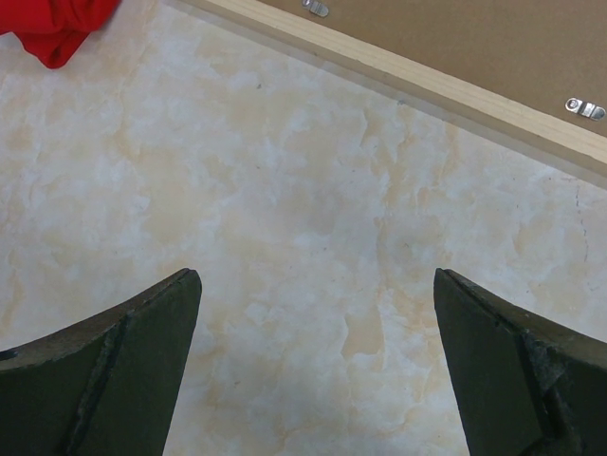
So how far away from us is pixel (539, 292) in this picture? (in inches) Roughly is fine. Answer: approx. 10 inches
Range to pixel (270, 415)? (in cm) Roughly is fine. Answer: approx. 30 centimeters
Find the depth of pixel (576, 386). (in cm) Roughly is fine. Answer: approx. 7 centimeters
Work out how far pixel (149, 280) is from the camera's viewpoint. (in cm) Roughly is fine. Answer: approx. 33 centimeters
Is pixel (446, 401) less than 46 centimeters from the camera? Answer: yes
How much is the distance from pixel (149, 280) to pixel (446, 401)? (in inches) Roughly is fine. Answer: approx. 9 inches
